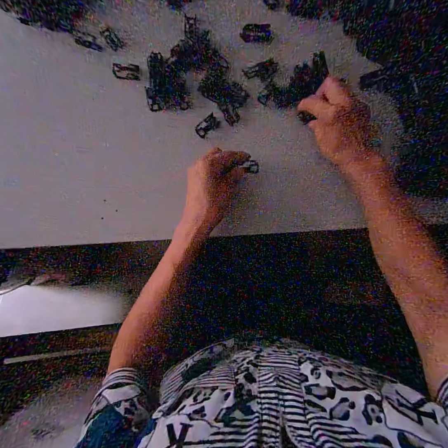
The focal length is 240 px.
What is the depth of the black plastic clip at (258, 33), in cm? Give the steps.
Edges: (239, 33), (272, 34)
True size ≈ 5.5 cm
Size in the image = √((272 − 239)² + (34 − 33)²) = 33 px
Depth = focal length × true size ÷ size in the image = 240 × 5.5 ÷ 33 = 40.0 cm
